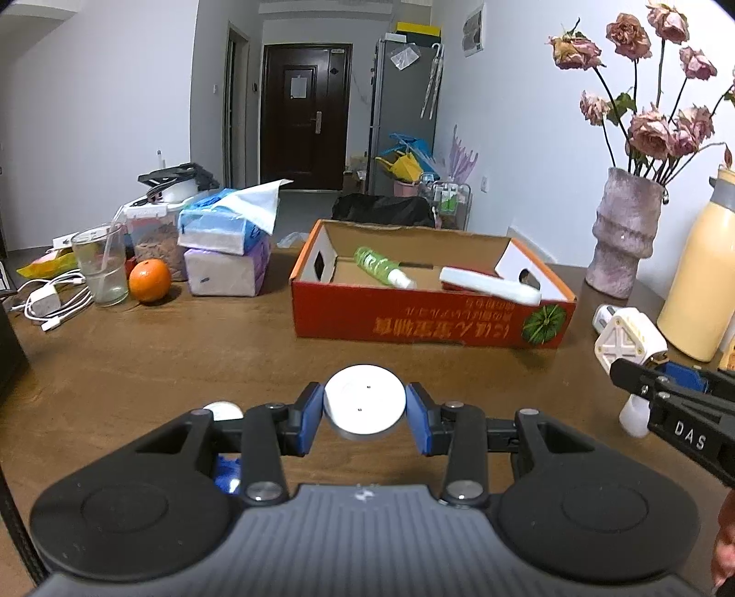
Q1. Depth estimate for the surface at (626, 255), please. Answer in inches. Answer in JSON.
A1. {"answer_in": 19.3}

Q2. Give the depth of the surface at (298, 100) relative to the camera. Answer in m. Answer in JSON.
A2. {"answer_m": 3.819}

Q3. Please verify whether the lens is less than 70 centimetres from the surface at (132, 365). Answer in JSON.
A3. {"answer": true}

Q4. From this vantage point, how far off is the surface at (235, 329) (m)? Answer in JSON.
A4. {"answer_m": 0.374}

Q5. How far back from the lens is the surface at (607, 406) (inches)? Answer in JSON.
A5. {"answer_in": 11.4}

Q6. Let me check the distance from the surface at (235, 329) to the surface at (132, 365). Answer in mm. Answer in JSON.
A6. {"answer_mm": 128}

